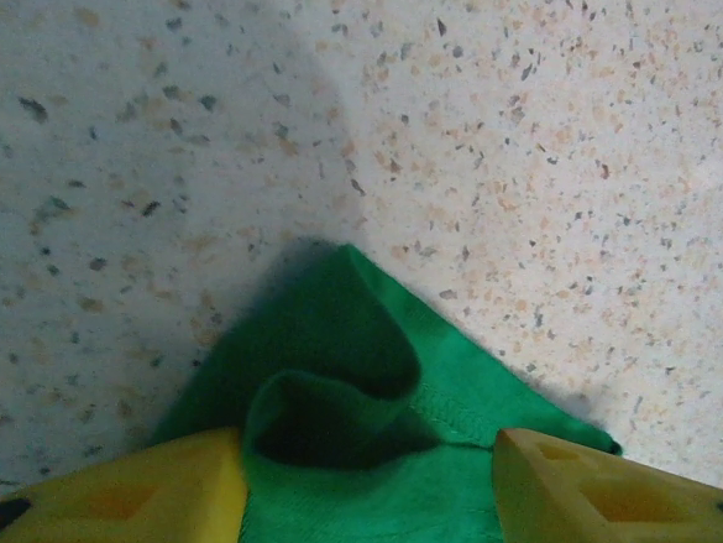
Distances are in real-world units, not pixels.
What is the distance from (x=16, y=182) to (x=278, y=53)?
0.049 meters

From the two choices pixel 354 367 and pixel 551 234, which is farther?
pixel 551 234

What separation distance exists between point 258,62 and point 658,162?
0.124 m

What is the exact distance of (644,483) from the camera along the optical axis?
0.068m

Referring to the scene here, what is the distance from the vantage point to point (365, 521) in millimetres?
101

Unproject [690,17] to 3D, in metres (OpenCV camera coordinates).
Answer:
(0.097, -0.075, 0.142)

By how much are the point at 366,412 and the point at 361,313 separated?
2.0cm

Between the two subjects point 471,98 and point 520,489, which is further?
point 471,98

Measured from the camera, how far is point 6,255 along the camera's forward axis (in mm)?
74

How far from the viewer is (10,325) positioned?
0.076 m

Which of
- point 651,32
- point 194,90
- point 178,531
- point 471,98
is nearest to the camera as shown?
point 178,531

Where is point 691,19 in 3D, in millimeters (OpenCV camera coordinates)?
(98, -75, 142)

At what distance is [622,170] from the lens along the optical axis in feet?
0.454

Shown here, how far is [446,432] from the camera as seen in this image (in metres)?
0.119

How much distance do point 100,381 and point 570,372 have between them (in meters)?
0.123

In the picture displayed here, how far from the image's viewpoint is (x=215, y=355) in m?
0.091

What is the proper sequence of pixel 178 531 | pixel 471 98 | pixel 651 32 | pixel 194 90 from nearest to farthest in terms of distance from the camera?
pixel 178 531 → pixel 194 90 → pixel 471 98 → pixel 651 32

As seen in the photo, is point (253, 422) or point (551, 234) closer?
point (253, 422)

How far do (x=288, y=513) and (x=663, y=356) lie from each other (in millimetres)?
140

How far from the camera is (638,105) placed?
0.137m

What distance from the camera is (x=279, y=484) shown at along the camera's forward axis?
3.48 inches

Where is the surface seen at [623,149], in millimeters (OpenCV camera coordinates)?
(75, -35, 137)

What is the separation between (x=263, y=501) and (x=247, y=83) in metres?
0.077
